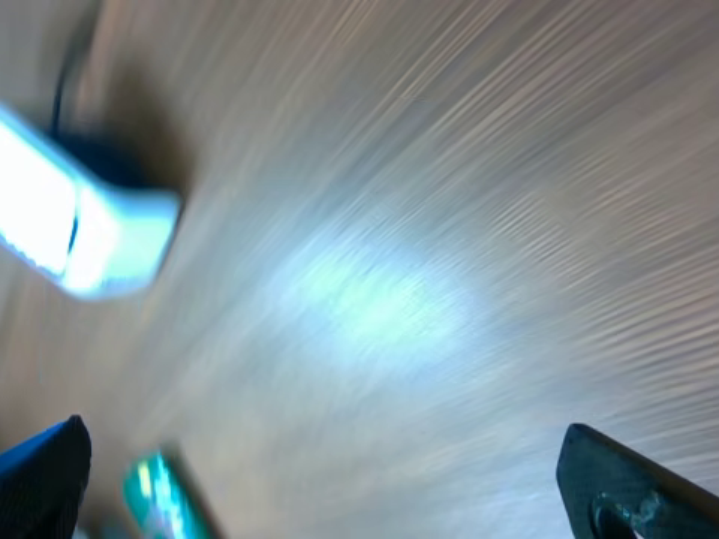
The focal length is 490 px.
Q1. In camera terms, does the TCP go up or down to point at the green packet?
a) down
b) up
A1. a

Q2. My fingers vs the green packet: how far apart, left to right?
a) 154 mm left
b) 154 mm right
A2. a

Q3. Robot self-check: advance 610 mm in gripper direction; still short of the green packet?
a) No
b) Yes
A3. a

